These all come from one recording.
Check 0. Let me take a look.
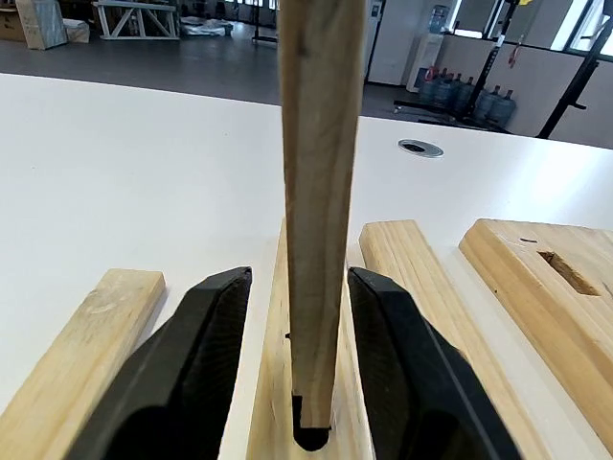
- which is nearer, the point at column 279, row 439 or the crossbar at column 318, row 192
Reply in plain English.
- The crossbar at column 318, row 192, by the look of it.
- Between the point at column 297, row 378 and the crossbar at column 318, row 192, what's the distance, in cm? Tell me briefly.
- Estimated: 5.6 centimeters.
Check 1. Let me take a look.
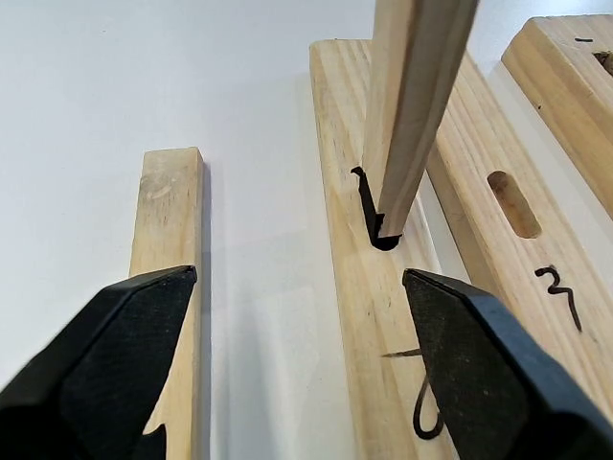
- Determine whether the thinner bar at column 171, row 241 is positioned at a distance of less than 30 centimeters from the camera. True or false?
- true
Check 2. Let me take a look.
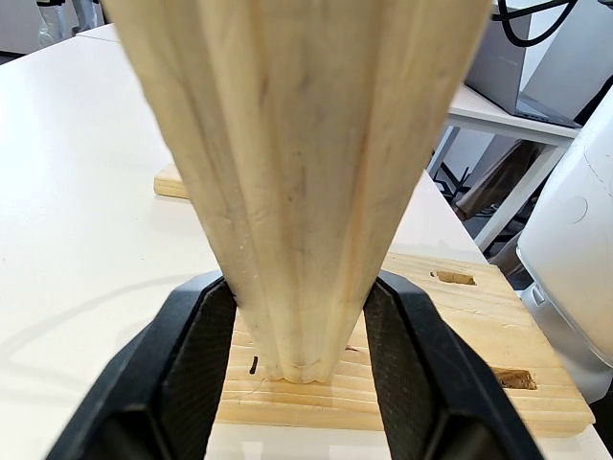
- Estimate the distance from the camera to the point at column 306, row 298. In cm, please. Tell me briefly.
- Estimated at 7.9 centimeters.
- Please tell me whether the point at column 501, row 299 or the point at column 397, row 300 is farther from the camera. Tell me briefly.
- The point at column 501, row 299 is the farther one.
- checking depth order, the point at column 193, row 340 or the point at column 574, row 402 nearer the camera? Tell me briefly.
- The point at column 193, row 340 sits closer.
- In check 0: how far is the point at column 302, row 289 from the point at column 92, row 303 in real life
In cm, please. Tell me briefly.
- Estimated: 11.9 centimeters.
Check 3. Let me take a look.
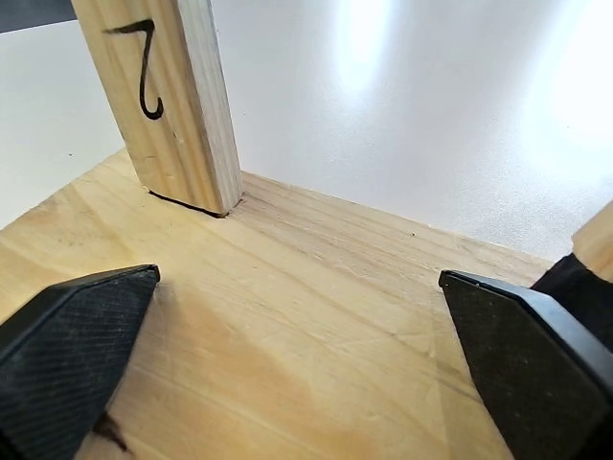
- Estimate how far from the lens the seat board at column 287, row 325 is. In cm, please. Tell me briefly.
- Roughly 9.8 centimeters.
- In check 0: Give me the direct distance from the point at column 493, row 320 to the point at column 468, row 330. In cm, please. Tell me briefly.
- Close to 5.1 centimeters.
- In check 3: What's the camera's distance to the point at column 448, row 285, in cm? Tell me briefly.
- Around 8.5 centimeters.
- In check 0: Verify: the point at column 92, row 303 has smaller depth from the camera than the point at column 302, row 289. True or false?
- false
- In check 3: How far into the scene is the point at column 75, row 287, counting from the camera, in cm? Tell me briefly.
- Maybe 6.7 centimeters.
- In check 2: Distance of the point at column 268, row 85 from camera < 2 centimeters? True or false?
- false
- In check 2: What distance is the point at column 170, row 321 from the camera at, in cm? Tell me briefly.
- Depth: 6.3 centimeters.
